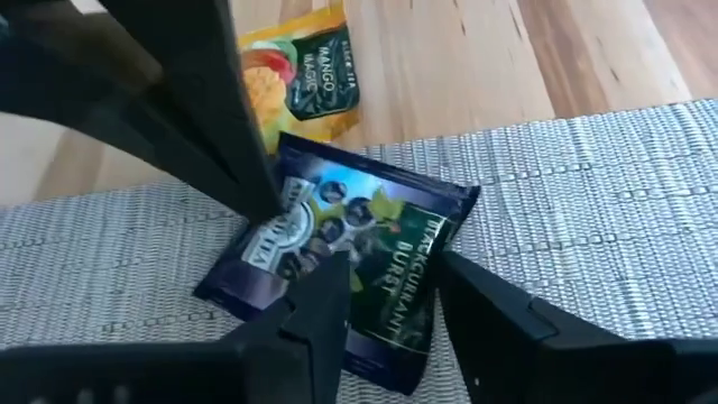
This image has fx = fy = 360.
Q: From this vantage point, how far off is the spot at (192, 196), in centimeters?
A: 13.4 centimeters.
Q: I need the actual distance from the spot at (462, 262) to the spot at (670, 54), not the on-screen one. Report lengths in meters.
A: That's roughly 0.107 meters.
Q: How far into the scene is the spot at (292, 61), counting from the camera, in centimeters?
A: About 15.2 centimeters from the camera.
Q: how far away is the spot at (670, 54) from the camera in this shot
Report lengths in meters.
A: It's 0.123 meters away.
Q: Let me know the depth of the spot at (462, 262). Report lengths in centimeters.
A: Its depth is about 9.5 centimeters.
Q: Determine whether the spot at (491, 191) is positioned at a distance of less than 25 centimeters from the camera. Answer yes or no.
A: Yes.
